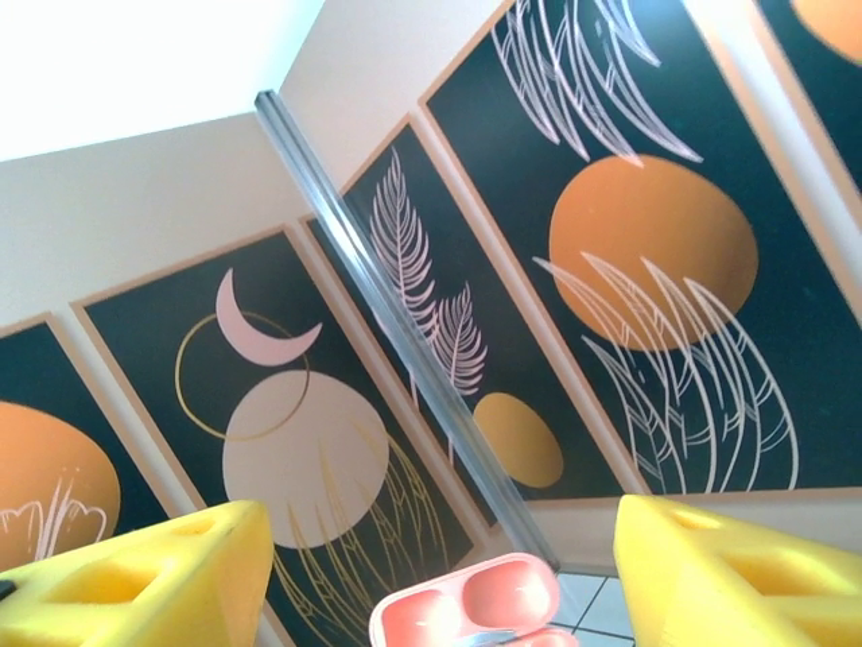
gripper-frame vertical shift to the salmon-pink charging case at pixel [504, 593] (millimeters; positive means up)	-67
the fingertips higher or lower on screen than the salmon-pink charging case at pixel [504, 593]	higher
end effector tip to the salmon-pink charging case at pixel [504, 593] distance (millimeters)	79
